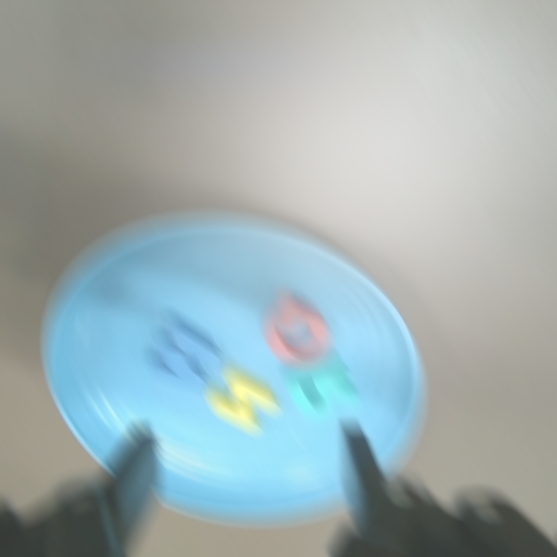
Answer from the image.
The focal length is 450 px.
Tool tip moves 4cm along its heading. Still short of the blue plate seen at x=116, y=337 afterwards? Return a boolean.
True
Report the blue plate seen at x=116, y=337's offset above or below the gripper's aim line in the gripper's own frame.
Just 1.8cm up.
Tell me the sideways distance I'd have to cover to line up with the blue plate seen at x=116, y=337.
Around 7.9cm left.
